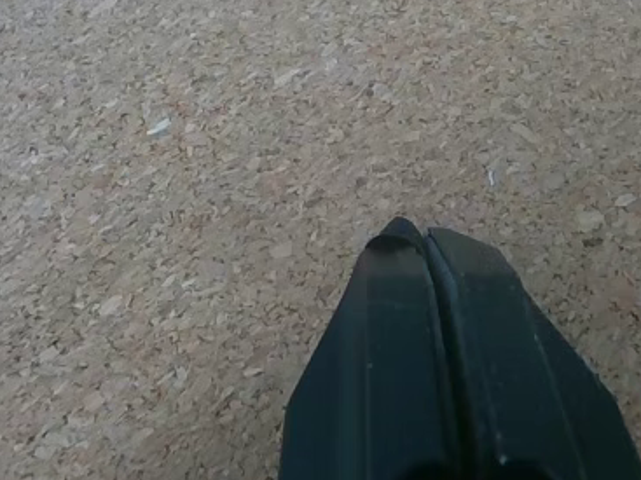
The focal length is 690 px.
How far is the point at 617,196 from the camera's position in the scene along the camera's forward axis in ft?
0.350

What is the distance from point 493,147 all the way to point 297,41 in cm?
4.7

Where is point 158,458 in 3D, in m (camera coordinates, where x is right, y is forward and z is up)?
(-0.022, 0.099, -0.030)

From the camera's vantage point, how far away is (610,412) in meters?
0.067

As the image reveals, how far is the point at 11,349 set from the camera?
0.111 meters

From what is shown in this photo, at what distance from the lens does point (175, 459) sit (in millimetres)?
98

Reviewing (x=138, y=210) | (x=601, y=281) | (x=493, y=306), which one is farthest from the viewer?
(x=138, y=210)

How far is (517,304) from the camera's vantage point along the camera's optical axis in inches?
3.11

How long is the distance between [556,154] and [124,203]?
7.5cm

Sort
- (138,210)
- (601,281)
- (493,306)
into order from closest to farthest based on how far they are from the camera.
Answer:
1. (493,306)
2. (601,281)
3. (138,210)

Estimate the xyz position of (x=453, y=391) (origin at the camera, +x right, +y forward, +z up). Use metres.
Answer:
(0.013, 0.067, -0.015)

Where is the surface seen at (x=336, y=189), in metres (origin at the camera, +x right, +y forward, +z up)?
(0.003, 0.116, 0.009)

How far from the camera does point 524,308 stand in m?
0.079

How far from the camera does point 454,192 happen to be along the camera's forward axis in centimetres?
11.2

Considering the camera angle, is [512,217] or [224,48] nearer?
[512,217]

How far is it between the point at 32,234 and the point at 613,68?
107 mm

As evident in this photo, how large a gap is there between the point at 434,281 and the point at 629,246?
37mm

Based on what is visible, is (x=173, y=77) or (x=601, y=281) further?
(x=173, y=77)

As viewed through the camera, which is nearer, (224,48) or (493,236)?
(493,236)

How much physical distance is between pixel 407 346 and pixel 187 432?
4.3cm

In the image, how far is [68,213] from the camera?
0.123m

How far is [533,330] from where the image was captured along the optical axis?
74 mm

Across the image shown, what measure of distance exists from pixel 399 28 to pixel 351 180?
0.038 m
